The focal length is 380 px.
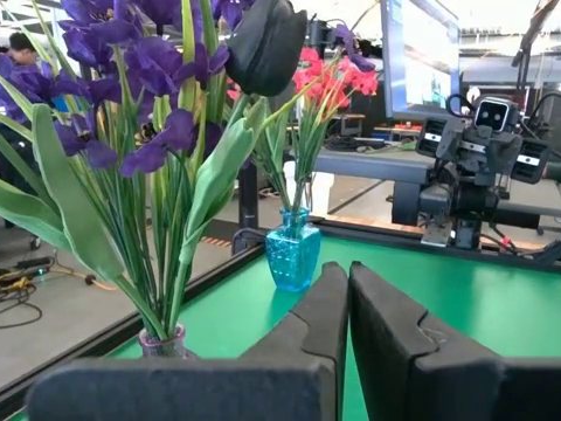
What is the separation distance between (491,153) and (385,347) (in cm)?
52.4

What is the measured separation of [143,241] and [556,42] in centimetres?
531.1

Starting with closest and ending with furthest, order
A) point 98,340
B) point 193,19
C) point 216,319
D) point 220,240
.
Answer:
point 193,19 < point 98,340 < point 216,319 < point 220,240

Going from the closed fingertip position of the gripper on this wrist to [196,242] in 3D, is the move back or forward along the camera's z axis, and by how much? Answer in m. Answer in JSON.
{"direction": "forward", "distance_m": 0.123}

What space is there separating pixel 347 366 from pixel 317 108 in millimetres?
333

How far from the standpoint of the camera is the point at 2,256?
297.9 cm

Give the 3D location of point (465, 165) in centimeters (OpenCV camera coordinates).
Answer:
(29.0, -7.1, 56.8)

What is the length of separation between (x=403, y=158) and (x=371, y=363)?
1.099m

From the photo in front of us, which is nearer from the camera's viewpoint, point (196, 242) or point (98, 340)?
point (196, 242)

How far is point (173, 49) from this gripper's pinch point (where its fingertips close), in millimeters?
139

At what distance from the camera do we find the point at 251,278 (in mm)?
637

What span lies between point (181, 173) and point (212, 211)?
26 mm

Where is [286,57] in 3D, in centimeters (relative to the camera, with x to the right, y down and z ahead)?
(0.3, -7.2, 17.9)

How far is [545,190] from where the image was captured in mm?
1015

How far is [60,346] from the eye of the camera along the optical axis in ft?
6.257

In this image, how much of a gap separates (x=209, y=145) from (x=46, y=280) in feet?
9.504

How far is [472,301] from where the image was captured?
1.805 feet

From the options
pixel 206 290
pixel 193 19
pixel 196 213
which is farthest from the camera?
pixel 206 290

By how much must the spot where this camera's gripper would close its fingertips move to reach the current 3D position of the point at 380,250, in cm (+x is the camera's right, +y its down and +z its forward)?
(18.4, 6.2, 64.6)

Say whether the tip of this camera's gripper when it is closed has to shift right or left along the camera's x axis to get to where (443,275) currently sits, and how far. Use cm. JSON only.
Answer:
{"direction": "right", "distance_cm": 26.5}

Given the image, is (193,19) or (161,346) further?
(161,346)

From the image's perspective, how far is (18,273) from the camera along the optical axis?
269.5 cm

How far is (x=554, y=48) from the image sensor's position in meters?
4.017

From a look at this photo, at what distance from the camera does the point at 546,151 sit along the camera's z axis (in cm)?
50.9

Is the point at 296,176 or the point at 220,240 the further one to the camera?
the point at 220,240

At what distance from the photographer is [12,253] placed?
9.993ft

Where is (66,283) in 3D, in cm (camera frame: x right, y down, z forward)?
(-138.2, 47.5, 256.8)
